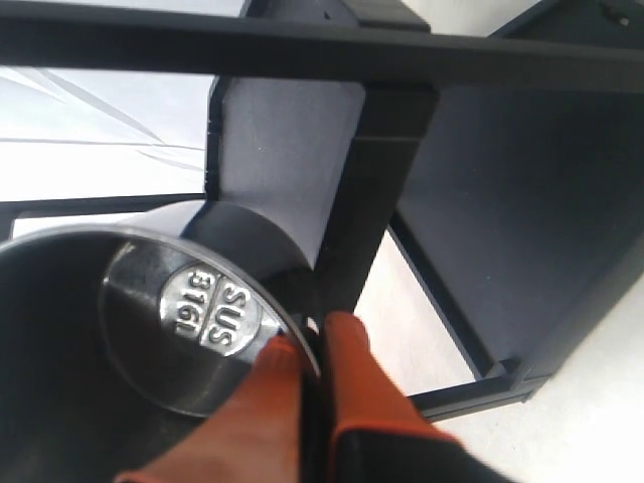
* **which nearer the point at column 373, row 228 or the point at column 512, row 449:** The point at column 373, row 228.
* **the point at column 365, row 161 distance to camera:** 14.7 cm.
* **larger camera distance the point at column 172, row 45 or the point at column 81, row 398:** The point at column 81, row 398.
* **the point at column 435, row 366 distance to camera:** 41.9 cm.
